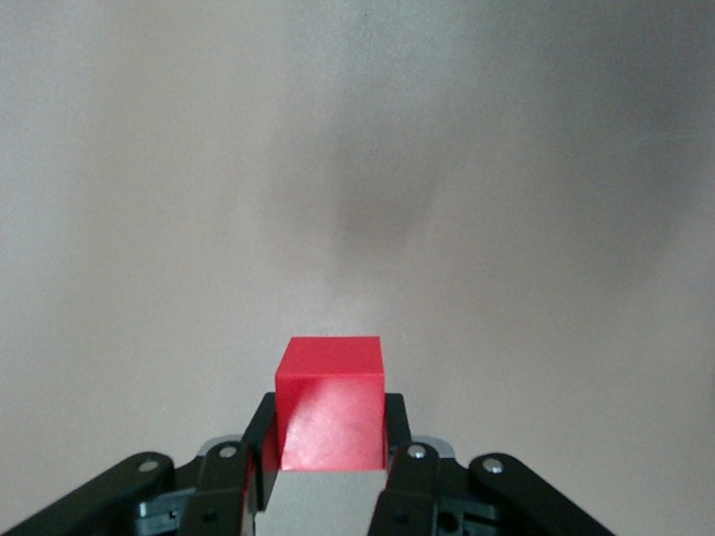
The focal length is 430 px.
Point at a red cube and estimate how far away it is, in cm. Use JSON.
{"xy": [331, 403], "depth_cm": 13.6}
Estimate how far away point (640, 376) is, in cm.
27.1
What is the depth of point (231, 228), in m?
0.27
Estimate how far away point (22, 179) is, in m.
0.27
